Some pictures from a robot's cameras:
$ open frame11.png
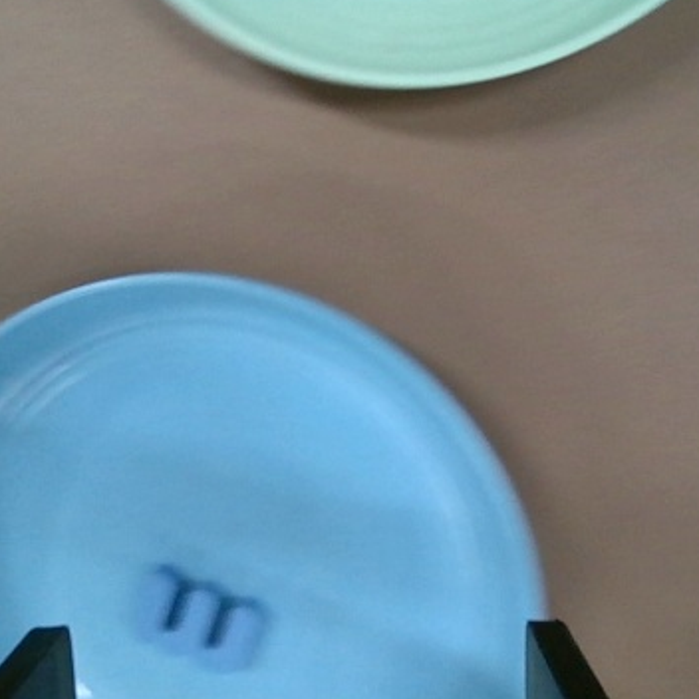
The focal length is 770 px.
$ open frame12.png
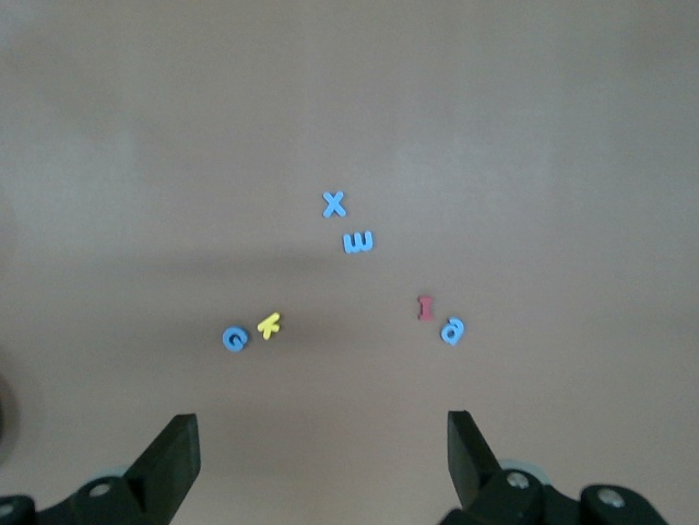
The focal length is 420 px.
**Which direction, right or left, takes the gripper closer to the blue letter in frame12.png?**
Right

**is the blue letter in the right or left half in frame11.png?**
Left

